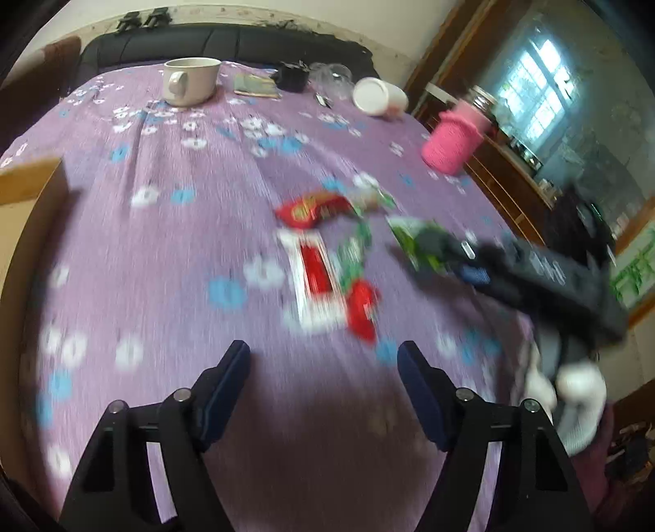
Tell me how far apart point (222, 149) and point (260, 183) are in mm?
62

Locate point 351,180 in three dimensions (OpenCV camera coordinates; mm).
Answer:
(29, -104, 256)

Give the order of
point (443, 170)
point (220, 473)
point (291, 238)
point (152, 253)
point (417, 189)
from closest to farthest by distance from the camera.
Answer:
point (220, 473) → point (152, 253) → point (291, 238) → point (417, 189) → point (443, 170)

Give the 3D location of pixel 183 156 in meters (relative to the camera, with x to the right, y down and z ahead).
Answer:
(-0.132, -0.112, 0.188)

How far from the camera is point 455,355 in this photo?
178 millimetres

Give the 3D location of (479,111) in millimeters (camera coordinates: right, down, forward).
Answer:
(252, -270, 287)

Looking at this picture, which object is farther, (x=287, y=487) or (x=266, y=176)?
(x=266, y=176)

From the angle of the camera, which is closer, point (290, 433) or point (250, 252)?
point (290, 433)

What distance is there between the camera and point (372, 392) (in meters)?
0.14

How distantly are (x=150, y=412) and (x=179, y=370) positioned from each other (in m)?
0.04

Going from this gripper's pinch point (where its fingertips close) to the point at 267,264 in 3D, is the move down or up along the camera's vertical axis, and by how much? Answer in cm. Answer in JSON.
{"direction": "up", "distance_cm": 4.3}

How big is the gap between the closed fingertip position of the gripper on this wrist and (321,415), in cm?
4.1

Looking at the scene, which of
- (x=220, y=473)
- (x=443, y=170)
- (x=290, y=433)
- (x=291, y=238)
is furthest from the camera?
(x=443, y=170)

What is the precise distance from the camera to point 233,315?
0.14 m

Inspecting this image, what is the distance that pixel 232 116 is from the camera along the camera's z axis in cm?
24.8

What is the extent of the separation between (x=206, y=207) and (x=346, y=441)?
0.18 metres

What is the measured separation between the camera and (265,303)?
0.15m

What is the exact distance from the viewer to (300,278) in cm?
16.7

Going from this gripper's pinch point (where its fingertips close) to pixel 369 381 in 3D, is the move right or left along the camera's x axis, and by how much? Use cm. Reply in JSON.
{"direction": "right", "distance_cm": 2.8}

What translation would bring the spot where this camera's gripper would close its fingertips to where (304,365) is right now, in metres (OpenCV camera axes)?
(-0.011, 0.015, 0.005)

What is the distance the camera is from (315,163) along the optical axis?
24.9 centimetres

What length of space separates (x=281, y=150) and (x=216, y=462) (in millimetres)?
271

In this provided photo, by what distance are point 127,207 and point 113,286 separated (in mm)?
69

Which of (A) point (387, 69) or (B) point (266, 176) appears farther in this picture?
(A) point (387, 69)

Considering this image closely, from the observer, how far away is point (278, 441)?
10.6 cm

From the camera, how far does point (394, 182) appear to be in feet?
0.96

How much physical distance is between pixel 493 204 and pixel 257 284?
101.8 cm
